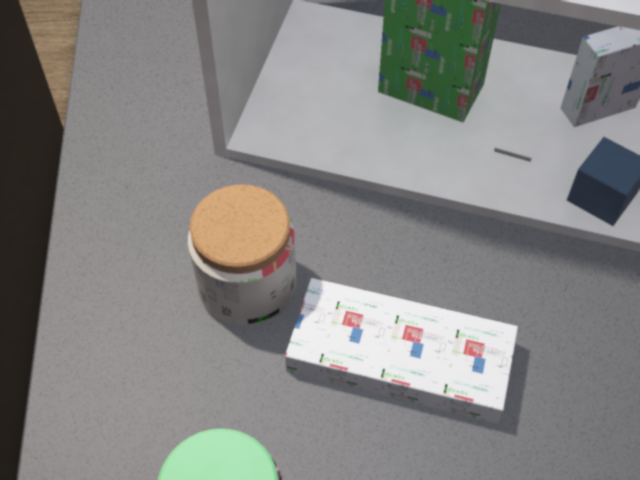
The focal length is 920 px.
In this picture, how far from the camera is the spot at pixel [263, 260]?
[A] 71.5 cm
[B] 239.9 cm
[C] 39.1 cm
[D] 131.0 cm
[A]
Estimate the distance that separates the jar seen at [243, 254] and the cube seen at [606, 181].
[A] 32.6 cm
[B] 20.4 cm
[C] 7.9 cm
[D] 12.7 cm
[A]
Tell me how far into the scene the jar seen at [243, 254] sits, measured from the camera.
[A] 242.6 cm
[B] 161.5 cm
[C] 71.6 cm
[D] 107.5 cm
[C]
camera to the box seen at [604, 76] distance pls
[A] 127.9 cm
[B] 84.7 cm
[B]
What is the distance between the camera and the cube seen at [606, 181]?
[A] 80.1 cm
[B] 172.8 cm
[A]
